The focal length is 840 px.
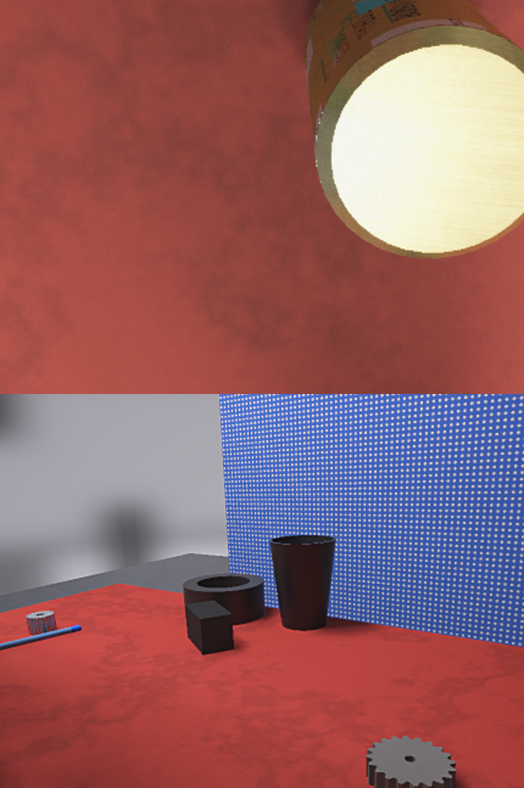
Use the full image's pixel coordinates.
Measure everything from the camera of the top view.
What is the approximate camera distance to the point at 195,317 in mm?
382

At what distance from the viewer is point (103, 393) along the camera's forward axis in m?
0.400

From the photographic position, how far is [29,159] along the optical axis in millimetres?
353

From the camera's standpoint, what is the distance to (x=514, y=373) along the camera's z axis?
0.391 m

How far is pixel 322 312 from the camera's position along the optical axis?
1.247 ft

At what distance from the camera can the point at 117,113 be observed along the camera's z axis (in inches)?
13.56

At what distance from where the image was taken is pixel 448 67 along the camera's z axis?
0.689 feet

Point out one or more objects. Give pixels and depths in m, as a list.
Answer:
- can (425,115): 0.215 m
